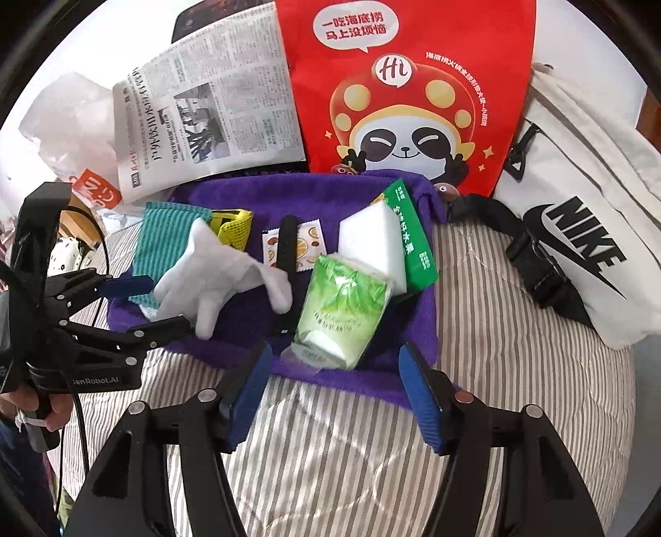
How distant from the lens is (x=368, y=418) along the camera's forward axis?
0.573 ft

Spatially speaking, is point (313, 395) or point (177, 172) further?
point (177, 172)

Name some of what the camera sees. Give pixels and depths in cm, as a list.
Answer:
- towel [330, 194]: 27.8 cm

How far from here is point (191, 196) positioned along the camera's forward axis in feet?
1.00

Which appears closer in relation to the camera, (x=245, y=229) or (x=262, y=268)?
(x=262, y=268)

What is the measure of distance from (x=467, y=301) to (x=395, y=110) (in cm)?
19.5

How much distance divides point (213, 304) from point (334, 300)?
0.11 meters

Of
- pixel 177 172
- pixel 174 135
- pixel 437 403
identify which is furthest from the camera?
pixel 177 172

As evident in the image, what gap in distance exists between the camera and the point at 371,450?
16.2cm

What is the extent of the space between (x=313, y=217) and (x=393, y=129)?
130 millimetres

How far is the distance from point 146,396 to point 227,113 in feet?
1.07

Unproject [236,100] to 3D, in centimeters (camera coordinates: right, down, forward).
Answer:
(-10.9, -19.8, 21.2)

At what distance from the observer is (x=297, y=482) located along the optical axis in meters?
0.15

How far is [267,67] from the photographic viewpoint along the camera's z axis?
179mm

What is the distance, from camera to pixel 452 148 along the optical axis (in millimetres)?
216

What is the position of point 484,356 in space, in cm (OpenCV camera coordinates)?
(13.0, 6.6, 18.8)

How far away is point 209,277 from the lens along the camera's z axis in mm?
200

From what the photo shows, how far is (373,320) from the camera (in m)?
0.16
